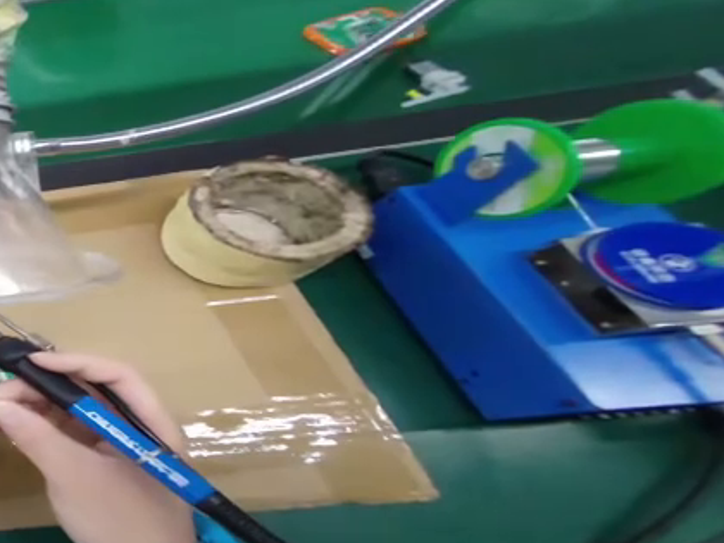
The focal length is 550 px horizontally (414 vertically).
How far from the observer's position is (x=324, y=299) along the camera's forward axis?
0.533m

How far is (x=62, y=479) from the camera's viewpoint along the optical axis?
0.847 ft

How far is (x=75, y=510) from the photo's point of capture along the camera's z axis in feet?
0.863

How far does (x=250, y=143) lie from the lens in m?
1.290

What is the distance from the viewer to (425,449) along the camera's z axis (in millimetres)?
493

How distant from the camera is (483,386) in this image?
504mm

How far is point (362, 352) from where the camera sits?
529 millimetres
